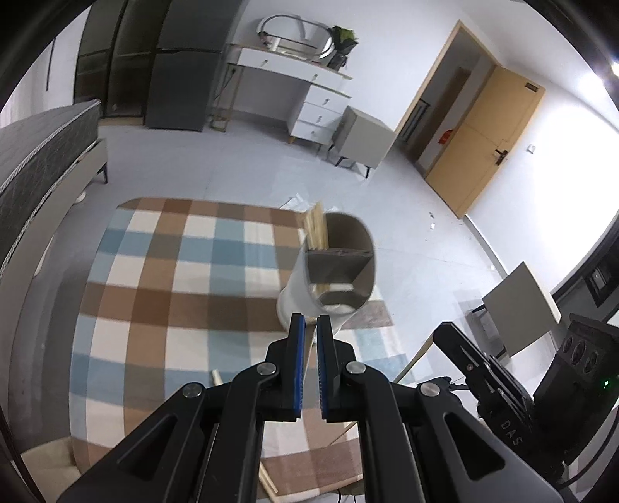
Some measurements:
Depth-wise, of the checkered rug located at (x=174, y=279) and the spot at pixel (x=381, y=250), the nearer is the checkered rug located at (x=174, y=279).
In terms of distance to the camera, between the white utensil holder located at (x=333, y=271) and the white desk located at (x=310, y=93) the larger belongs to the white desk.
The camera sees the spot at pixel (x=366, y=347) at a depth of 40.5 cm.
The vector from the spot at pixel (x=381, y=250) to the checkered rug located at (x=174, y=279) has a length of 110.7 cm.
